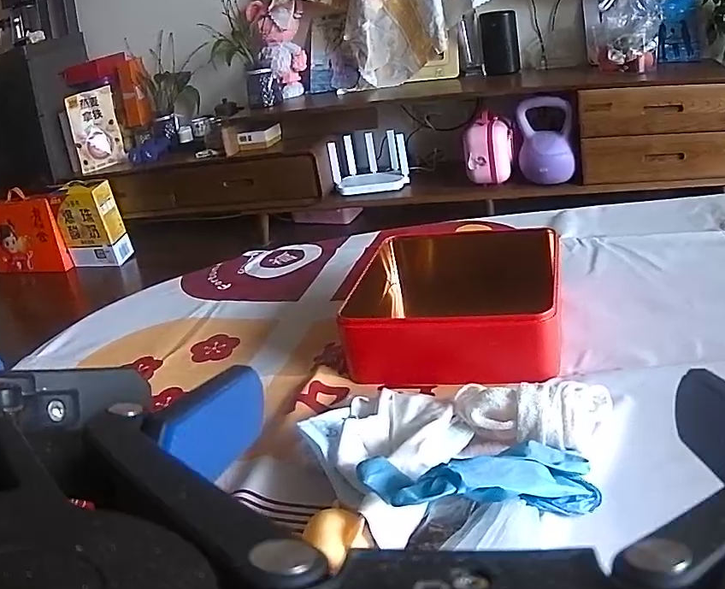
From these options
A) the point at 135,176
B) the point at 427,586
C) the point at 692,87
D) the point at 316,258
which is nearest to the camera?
the point at 427,586

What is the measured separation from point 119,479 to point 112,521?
0.055ft

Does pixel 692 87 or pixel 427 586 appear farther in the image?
pixel 692 87

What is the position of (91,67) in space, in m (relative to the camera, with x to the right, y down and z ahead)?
(-1.139, -0.872, 2.315)

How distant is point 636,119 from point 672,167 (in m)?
0.186

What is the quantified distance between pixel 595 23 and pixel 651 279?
1545 millimetres

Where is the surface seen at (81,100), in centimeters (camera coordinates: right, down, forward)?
(-112.1, -71.0, 223.3)

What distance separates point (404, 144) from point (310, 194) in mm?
356

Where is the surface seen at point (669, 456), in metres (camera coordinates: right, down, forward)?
(0.199, 0.114, 0.381)

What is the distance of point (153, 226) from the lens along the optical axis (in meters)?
2.571

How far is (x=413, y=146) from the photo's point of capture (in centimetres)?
220.6

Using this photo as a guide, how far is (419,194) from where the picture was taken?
6.619 feet

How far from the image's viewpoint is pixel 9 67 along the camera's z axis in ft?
7.170

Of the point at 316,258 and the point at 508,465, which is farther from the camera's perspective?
the point at 316,258

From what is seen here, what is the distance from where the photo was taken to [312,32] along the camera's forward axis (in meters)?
2.128

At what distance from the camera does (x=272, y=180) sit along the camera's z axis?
208.4cm

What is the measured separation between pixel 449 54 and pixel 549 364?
1694 millimetres

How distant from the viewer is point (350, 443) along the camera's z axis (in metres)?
0.412

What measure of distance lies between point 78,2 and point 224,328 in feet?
7.770

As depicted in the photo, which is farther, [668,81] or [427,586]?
[668,81]

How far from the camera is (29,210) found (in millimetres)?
2305

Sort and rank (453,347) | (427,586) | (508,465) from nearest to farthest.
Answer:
1. (427,586)
2. (508,465)
3. (453,347)

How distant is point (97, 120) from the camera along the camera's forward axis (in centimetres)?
228.5
